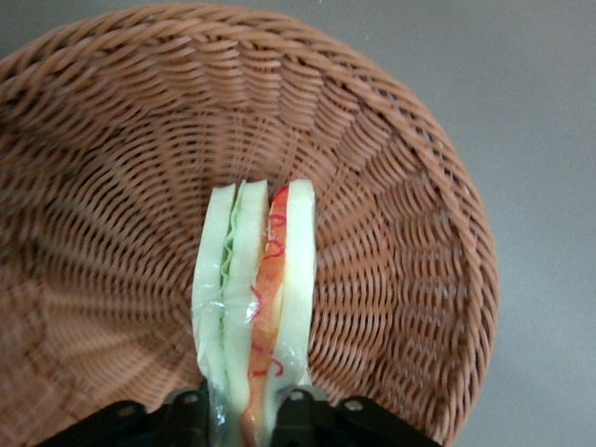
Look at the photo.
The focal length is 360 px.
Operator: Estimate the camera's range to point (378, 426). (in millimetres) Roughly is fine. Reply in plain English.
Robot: The z-distance from the camera to point (378, 426) is 98 mm.
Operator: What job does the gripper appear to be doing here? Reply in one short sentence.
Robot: It seems to be picking up a wrapped sandwich from a wicker basket or placing it there.
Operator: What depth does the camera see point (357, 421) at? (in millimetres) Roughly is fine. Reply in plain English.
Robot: The picture puts point (357, 421) at a depth of 101 mm.
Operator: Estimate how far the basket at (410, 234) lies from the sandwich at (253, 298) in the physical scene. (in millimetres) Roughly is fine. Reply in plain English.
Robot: A string stretched from the sandwich at (253, 298) to the basket at (410, 234) would measure 108 mm.
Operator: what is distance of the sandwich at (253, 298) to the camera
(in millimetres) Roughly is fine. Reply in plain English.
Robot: The camera sees the sandwich at (253, 298) at a depth of 134 mm.
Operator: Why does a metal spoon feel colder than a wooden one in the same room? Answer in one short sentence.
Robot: Metal conducts heat away from your hand faster than wood does.
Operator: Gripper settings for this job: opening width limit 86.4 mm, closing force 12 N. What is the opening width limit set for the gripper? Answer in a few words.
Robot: 86.4 mm
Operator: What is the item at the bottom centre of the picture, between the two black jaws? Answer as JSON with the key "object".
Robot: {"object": "sandwich in clear plastic wrap"}
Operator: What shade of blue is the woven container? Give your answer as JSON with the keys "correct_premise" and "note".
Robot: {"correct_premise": false, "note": "The woven container is not blue; it is brown."}
